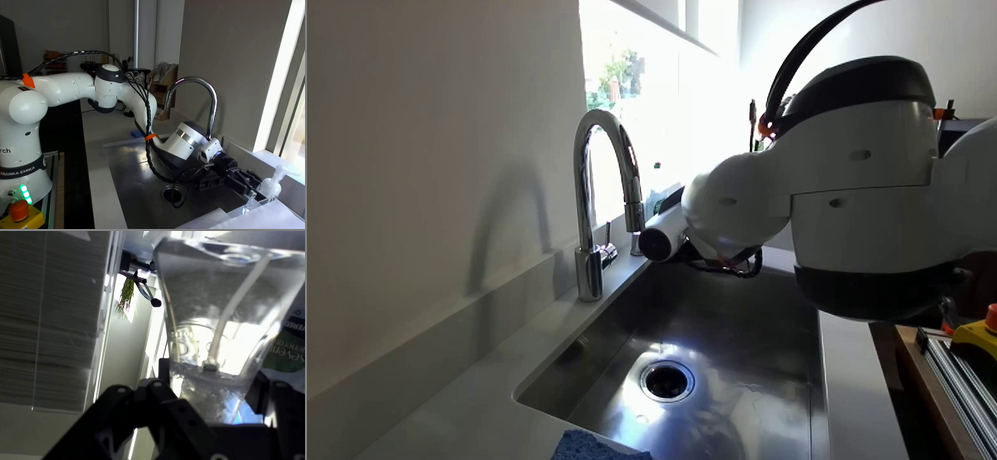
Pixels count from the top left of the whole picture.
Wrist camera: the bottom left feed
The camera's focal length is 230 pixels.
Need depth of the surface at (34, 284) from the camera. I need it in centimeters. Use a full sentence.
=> Relative to the camera, the surface at (34, 284) sits at a depth of 17.8 cm.
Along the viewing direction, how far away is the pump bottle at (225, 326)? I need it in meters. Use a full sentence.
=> The pump bottle at (225, 326) appears at a camera distance of 0.138 m.
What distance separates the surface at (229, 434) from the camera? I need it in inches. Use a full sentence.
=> The distance from the camera to the surface at (229, 434) is 3.5 in.
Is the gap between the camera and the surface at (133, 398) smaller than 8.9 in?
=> yes
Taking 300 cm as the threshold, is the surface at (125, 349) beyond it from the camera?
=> no
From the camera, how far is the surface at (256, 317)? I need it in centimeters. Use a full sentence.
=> From where the picture was taken, the surface at (256, 317) is about 13.4 cm away.
